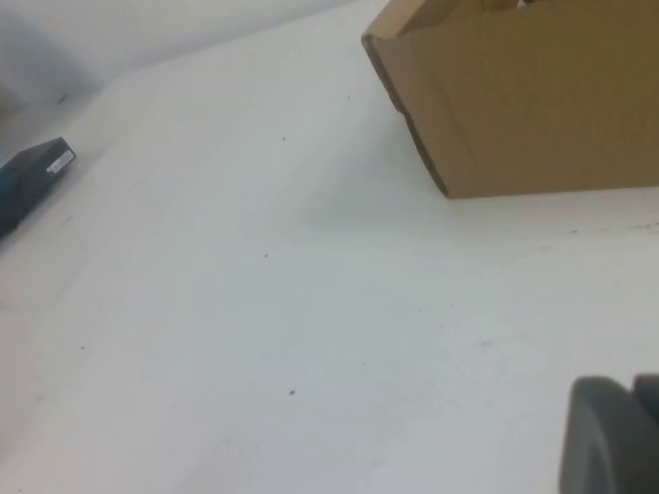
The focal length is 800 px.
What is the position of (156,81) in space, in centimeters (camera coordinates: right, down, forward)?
(-24.2, -23.1, 113.9)

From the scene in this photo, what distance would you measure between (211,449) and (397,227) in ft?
0.658

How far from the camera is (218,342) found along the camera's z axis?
0.564m

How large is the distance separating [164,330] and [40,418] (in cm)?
11.1

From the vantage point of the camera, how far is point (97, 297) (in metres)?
0.710

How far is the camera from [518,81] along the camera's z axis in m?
0.449

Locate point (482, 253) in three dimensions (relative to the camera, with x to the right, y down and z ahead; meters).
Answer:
(0.094, 0.004, 0.501)

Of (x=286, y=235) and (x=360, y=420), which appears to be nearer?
(x=360, y=420)

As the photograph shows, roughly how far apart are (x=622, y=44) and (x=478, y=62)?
0.078 meters

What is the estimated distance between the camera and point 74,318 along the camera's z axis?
0.700 meters

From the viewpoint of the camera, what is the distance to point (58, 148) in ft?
3.285

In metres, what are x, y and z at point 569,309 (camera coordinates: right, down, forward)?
(0.127, 0.033, 0.430)

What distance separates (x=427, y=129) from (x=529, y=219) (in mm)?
84

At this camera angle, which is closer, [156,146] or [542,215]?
[542,215]

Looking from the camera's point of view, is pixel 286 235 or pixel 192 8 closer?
pixel 286 235

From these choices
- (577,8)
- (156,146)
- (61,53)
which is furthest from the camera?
(61,53)

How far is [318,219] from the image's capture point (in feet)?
2.064

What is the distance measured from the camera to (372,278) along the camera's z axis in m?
0.536

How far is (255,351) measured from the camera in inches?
21.10

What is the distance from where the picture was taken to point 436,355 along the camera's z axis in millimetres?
450

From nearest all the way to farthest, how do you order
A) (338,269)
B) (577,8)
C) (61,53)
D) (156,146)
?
1. (577,8)
2. (338,269)
3. (156,146)
4. (61,53)

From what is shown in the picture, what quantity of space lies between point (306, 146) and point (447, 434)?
39.4 cm

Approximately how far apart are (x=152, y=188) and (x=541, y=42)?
1.688ft
